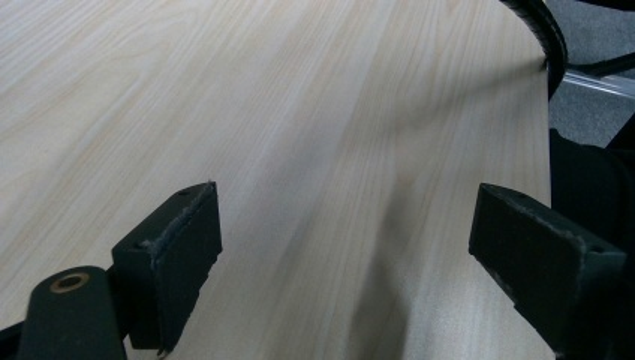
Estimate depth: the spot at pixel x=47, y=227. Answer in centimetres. 13.9 centimetres
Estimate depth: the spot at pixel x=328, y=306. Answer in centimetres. 12.7 centimetres
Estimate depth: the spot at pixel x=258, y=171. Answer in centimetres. 15.7 centimetres
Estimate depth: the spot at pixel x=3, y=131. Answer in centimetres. 16.3 centimetres
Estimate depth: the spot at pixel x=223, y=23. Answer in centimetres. 21.4 centimetres
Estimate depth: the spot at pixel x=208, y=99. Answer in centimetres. 17.9 centimetres
